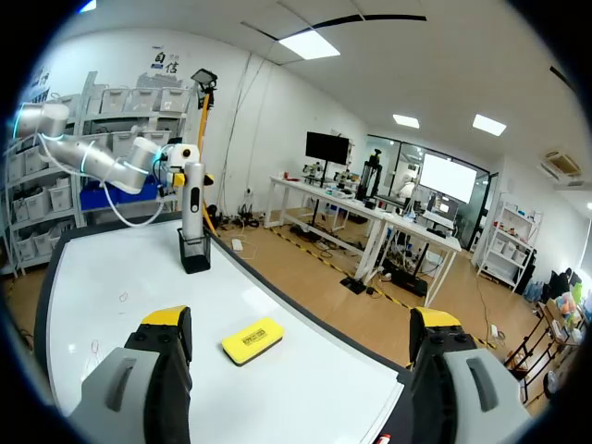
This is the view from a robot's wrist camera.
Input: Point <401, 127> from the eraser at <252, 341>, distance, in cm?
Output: That's roughly 558.7 cm.
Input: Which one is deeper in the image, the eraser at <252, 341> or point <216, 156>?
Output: Point <216, 156>, I'd say.
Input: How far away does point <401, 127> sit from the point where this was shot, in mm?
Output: Roughly 4211 mm from the viewpoint.
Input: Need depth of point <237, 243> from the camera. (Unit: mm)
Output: Maybe 2169 mm.
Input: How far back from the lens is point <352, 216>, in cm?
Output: 416.3 cm, roughly.
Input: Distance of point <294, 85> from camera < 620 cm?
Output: Yes
